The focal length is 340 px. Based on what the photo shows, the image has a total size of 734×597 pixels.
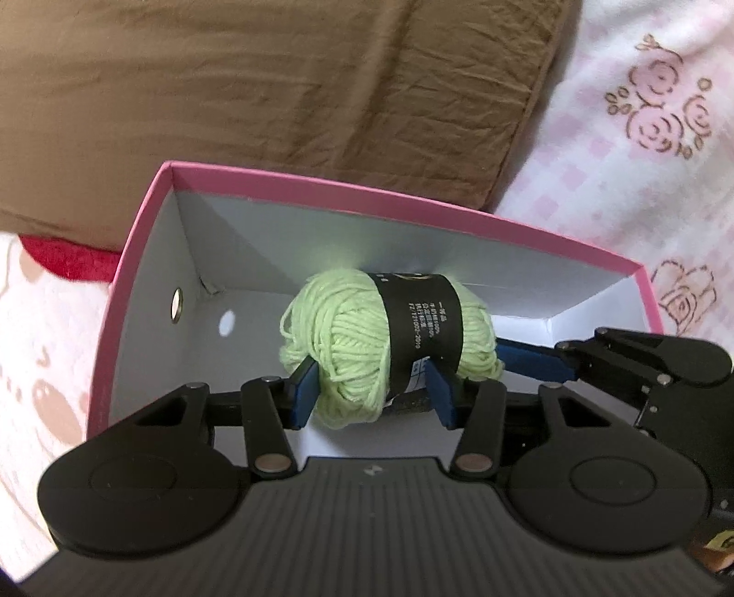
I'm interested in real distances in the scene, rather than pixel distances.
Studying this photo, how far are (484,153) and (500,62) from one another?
0.049 meters

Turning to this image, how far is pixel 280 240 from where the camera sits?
0.150 meters

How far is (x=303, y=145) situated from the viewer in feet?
0.460

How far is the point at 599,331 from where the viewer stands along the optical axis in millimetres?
153

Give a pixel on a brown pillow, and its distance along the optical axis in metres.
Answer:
[275,92], 0.126 metres

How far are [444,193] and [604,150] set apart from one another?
10.8 centimetres

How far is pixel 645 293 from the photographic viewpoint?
0.174 meters

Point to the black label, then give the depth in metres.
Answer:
(425, 322), 0.152 metres

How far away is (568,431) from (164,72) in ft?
0.659

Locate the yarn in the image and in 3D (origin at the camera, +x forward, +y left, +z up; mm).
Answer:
[390,349], at (143, -8, -27)

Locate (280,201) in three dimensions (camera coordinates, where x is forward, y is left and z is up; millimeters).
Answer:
(125, 35, 32)

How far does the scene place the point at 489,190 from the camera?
18.8cm

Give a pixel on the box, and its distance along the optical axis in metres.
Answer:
[138, 257], 0.097 metres

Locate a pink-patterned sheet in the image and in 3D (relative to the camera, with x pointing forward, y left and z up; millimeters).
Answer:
[642, 138], at (138, -158, 85)

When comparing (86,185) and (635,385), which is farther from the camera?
(86,185)

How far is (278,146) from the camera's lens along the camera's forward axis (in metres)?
0.140

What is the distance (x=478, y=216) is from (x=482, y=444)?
0.096 m

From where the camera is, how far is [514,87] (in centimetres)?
14.0

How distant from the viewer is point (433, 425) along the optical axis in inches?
7.95

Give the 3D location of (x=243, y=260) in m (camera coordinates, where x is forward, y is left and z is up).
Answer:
(0.167, 0.065, 0.012)

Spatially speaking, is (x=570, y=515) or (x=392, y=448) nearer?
(x=570, y=515)
